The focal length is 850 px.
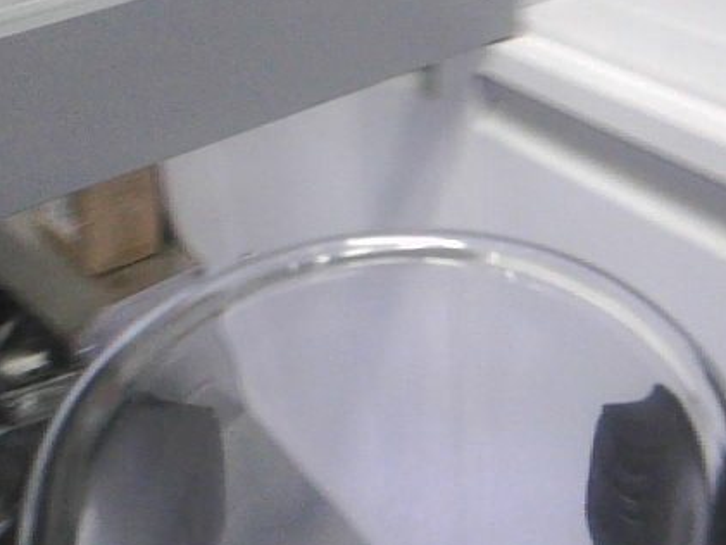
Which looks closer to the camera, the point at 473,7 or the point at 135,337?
the point at 135,337

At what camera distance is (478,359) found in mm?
116

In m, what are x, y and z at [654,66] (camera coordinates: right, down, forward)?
(0.175, -0.124, 0.499)

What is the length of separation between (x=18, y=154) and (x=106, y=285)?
849 millimetres

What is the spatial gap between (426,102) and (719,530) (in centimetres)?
58.0

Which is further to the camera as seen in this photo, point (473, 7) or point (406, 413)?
point (473, 7)

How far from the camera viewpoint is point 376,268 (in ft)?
0.375

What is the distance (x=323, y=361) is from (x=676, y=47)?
46.7 centimetres

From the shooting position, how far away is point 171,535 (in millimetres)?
103

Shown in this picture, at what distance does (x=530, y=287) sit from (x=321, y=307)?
2.8 centimetres

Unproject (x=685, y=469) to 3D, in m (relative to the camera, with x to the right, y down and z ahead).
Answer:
(0.036, 0.022, 0.095)

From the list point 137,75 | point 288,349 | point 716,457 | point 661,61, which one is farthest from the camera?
point 661,61

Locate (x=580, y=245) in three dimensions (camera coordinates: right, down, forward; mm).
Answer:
(148, -18, 571)

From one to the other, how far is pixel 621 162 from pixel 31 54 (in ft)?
1.094

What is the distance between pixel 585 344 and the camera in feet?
0.359

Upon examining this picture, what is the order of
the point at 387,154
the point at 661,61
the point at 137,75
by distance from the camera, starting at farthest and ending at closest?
1. the point at 387,154
2. the point at 661,61
3. the point at 137,75

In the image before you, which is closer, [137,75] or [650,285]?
[137,75]

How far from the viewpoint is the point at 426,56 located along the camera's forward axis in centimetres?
52.0

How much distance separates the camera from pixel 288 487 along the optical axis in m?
0.124

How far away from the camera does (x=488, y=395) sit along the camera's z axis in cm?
11.8

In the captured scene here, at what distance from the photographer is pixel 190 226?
1.278m

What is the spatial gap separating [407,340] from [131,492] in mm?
41

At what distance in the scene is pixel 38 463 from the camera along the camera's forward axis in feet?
0.314
